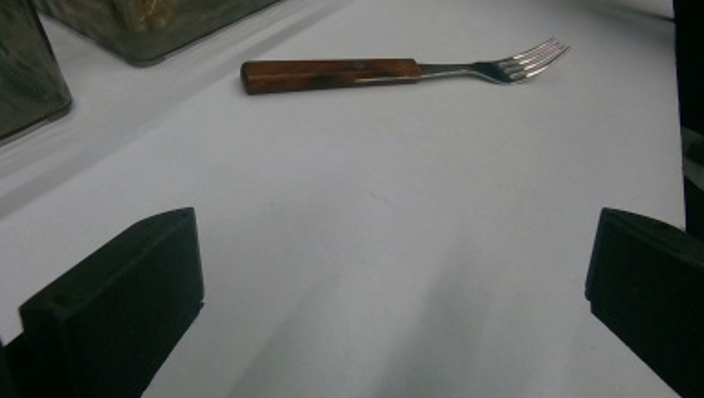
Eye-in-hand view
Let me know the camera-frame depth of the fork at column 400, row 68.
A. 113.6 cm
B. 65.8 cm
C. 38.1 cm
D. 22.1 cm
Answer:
D. 22.1 cm
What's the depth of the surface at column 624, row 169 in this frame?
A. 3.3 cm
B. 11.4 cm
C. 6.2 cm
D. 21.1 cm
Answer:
D. 21.1 cm
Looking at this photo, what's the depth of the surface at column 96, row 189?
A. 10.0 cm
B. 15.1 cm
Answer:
B. 15.1 cm
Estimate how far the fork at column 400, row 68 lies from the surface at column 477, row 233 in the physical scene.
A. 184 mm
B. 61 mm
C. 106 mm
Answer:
C. 106 mm
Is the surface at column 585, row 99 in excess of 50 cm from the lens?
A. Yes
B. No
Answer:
B. No
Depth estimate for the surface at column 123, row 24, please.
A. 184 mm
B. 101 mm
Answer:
A. 184 mm
